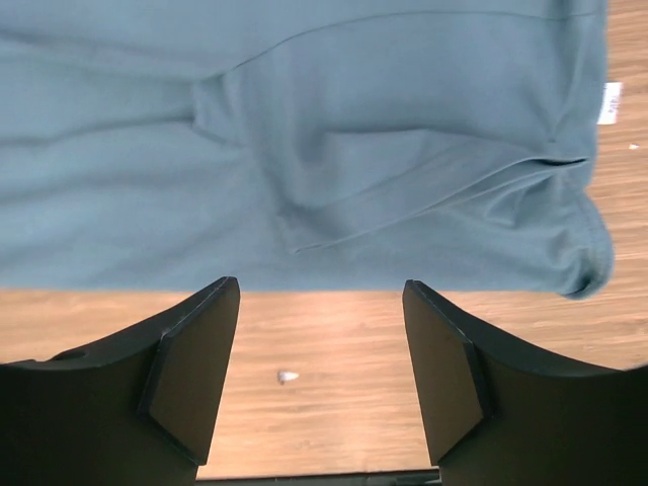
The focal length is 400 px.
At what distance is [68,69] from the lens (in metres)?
0.27

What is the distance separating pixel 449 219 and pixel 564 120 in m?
0.09

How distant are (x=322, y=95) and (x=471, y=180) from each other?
11.2 centimetres

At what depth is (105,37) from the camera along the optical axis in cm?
26.1

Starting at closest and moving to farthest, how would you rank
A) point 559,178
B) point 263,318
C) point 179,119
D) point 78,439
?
point 78,439
point 559,178
point 179,119
point 263,318

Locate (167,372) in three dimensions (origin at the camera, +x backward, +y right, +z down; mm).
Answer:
(-86, -35, 28)

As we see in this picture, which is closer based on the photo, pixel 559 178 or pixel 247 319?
pixel 559 178

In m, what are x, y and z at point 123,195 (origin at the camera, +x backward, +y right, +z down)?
(-0.285, -0.146, -0.034)

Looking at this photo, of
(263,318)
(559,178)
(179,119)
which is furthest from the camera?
(263,318)

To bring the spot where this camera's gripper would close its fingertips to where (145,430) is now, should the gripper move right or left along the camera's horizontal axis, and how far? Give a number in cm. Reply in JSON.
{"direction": "left", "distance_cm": 3.2}

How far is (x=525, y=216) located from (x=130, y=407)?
24.8cm

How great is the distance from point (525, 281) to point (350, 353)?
13.5 cm

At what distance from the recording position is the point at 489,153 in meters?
0.25

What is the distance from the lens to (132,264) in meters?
0.30

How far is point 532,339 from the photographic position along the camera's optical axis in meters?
0.29

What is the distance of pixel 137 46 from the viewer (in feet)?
0.85

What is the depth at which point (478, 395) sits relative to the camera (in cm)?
7.8

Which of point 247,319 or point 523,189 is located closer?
point 523,189

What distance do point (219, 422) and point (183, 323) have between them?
266 millimetres

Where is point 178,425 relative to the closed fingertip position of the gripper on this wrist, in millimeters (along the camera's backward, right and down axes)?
(56, -32, 25)

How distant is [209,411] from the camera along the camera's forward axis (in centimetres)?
11.8

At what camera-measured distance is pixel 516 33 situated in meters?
0.24

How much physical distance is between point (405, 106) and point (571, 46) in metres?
0.11

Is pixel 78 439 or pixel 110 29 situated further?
pixel 110 29

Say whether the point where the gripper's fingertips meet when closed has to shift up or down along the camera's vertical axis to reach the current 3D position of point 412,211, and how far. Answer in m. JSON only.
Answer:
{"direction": "up", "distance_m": 0.040}

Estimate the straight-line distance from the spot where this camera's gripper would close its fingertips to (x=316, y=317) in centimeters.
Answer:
15.2

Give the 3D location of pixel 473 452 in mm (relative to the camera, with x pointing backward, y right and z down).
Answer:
(-81, 31, 43)
